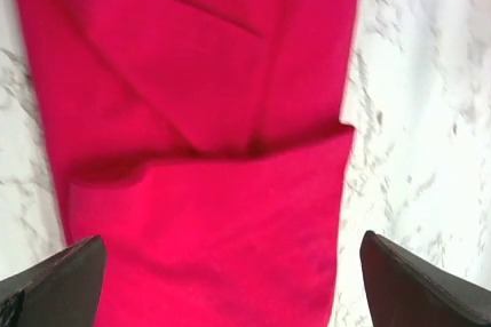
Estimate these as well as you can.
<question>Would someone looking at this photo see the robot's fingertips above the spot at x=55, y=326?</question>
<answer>yes</answer>
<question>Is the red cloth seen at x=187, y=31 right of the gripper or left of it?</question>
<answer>left</answer>
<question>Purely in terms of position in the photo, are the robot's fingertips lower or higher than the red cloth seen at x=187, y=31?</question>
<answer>lower</answer>
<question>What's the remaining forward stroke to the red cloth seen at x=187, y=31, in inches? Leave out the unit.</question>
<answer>6.3</answer>
